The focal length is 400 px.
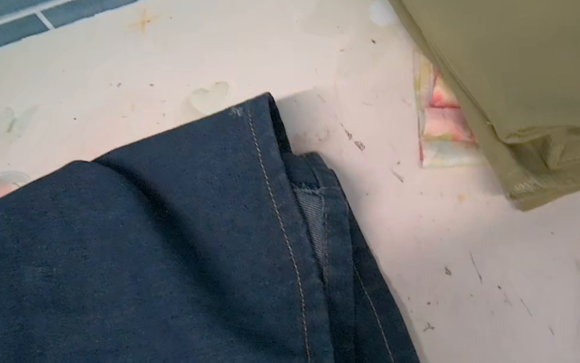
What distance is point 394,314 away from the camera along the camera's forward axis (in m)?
0.205

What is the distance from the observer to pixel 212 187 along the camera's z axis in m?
0.238

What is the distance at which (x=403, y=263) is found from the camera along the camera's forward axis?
0.223 metres

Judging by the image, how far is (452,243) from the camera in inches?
8.70

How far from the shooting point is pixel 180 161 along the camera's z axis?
25.1cm

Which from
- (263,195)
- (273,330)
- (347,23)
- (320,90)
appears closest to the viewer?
(273,330)

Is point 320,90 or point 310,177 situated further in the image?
point 320,90

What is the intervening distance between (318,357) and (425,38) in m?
0.190

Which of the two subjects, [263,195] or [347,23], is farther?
[347,23]

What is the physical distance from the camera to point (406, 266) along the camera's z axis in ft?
0.727

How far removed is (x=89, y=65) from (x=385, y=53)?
278mm

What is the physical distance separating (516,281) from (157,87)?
31.3 centimetres

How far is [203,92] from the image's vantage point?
35.0 centimetres

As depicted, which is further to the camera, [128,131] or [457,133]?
[128,131]

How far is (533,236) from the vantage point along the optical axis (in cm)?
21.0

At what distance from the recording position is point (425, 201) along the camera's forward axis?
240 millimetres

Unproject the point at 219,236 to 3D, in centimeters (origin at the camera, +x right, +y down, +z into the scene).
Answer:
(-3.8, 3.1, 22.6)

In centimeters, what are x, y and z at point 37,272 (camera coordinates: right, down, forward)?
(-13.8, 4.9, 22.6)

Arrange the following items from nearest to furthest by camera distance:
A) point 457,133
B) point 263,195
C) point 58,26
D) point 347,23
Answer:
point 263,195 → point 457,133 → point 347,23 → point 58,26

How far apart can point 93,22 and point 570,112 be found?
437 mm

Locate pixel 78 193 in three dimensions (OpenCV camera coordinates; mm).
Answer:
(-124, 9, 248)

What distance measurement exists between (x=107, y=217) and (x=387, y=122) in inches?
7.34

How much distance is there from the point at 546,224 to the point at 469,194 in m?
0.044
